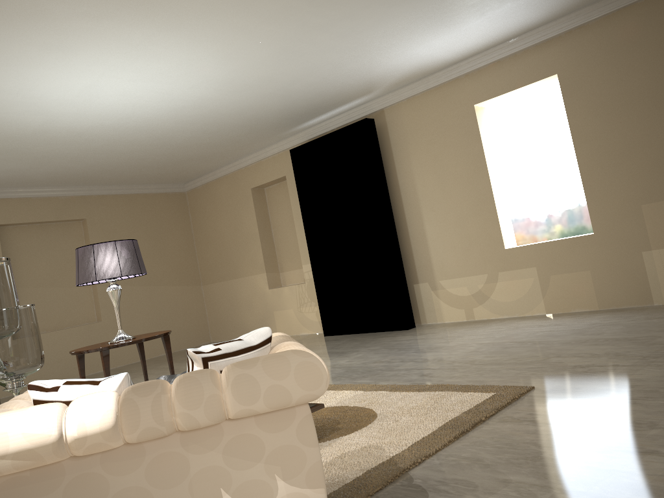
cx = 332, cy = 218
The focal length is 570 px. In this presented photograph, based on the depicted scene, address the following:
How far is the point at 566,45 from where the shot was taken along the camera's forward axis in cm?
464

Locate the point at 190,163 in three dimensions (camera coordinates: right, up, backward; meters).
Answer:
(-1.80, 0.69, -7.30)

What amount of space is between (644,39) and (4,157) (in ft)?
18.6

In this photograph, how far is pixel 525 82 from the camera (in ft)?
16.1

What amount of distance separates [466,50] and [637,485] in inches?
161

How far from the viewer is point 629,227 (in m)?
4.41

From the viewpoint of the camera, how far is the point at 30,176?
254 inches

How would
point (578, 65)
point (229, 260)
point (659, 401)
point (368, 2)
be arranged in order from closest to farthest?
1. point (659, 401)
2. point (368, 2)
3. point (578, 65)
4. point (229, 260)

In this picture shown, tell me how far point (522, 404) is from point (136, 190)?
661 centimetres

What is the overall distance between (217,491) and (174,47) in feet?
10.4

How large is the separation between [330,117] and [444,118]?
4.66 feet

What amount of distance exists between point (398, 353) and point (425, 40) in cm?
246

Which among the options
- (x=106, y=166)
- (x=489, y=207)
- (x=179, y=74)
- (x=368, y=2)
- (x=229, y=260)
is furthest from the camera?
(x=229, y=260)

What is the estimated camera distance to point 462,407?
8.41 ft

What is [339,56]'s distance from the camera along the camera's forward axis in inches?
180

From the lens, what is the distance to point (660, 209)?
4.26 m

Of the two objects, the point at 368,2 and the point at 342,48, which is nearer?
the point at 368,2

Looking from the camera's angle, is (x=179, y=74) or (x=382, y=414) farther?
(x=179, y=74)

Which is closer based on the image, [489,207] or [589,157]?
[589,157]

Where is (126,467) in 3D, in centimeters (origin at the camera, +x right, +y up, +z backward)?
(-47, -56, -130)

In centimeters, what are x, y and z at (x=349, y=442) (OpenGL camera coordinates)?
(7, -92, -237)

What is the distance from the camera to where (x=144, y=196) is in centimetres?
805

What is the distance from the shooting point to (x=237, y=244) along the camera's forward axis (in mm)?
7779
